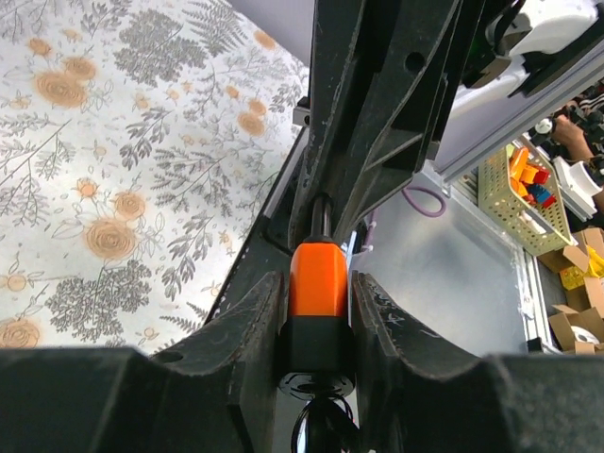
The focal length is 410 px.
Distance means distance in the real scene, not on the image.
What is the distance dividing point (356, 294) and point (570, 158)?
56.38 inches

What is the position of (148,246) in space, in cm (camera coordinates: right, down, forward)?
(-14.2, 1.9, 38.6)

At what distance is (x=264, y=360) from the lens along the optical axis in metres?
0.081

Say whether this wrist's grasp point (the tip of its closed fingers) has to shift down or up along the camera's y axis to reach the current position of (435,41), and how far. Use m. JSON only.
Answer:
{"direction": "up", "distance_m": 0.089}

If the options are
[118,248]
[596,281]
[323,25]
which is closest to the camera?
[323,25]

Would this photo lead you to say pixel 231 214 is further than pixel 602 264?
No

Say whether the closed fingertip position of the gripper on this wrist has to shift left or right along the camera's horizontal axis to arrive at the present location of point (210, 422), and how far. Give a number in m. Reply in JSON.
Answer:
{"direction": "left", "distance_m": 0.020}

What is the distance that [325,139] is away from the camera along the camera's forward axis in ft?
0.514

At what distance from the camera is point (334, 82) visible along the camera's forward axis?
15.8 cm

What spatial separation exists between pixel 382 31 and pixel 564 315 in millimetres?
2979

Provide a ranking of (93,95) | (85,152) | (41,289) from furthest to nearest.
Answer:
1. (93,95)
2. (85,152)
3. (41,289)

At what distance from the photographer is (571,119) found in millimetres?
1094

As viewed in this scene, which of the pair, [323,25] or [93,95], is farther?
[93,95]

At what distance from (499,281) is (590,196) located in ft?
2.426

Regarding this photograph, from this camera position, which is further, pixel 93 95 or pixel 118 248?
pixel 93 95

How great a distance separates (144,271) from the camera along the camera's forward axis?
372mm

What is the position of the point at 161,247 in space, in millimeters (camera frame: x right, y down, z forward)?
(-132, 20, 394)

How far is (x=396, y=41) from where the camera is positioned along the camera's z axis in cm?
15.1

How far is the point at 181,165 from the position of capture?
18.00 inches

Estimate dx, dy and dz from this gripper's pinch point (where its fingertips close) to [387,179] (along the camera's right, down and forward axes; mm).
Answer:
(34, -43, 46)

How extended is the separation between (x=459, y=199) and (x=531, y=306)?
24.8 cm

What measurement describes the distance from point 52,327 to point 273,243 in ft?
0.743

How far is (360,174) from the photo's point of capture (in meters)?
0.153

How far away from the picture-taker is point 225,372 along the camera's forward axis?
0.200 ft

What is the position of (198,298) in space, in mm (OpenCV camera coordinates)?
(-96, 68, 388)

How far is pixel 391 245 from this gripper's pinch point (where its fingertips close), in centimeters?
46.2

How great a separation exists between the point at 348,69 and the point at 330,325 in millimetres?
100
